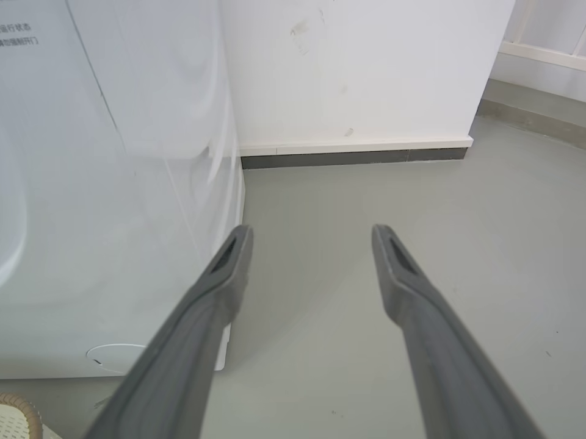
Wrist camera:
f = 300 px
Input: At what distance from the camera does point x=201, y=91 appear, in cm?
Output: 42.0 centimetres from the camera.
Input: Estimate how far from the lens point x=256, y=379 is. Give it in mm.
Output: Point x=256, y=379 sits about 480 millimetres away.
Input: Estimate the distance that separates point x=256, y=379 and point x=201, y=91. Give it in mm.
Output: It comes to 442 millimetres.
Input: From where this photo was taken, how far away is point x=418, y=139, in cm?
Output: That's 86.9 centimetres.
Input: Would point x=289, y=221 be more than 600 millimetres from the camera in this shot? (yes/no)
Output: yes
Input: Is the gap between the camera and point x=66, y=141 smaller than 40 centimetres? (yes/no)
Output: yes
